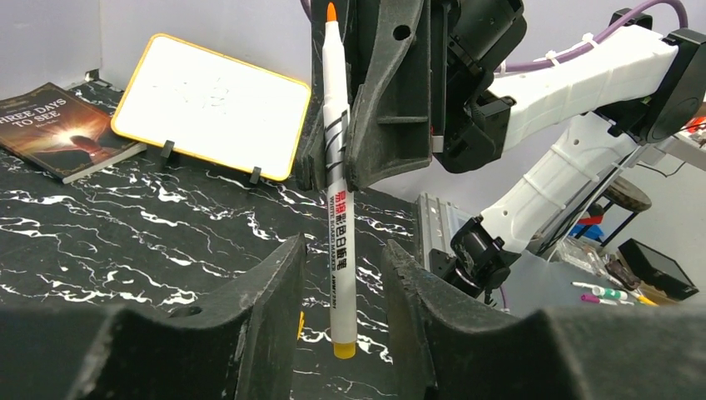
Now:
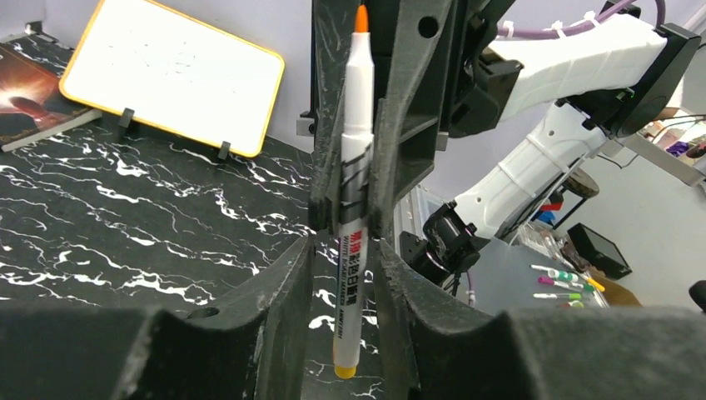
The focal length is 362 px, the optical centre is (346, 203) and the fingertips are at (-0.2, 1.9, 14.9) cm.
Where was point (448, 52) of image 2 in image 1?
[428, 59]
